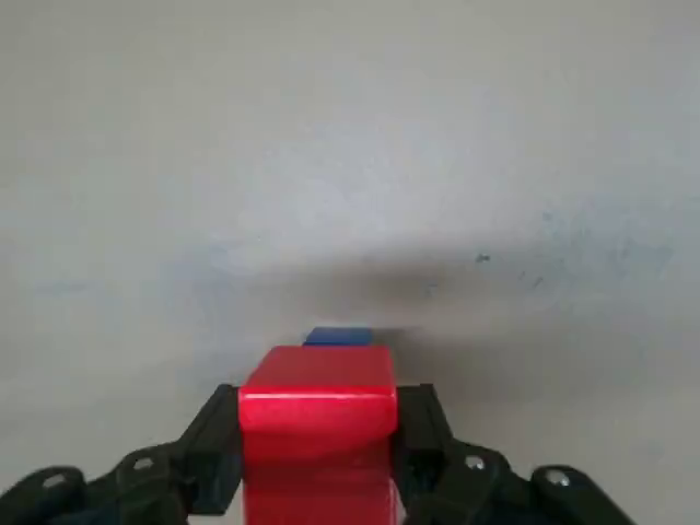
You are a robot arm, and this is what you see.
Depth to the red cube at pixel (317, 432), please. I need it in inches. Just the number. Answer: 4.8
Compute the norm of the vector from the red cube at pixel (317, 432) to pixel (229, 275). I need it in inches. Just the number. Answer: 5.4
What depth does the camera see pixel (593, 397) at? I need it in inches. Just the number. Answer: 9.0
What's the depth to pixel (458, 255)? I need it in inches. Just the number. Answer: 9.0
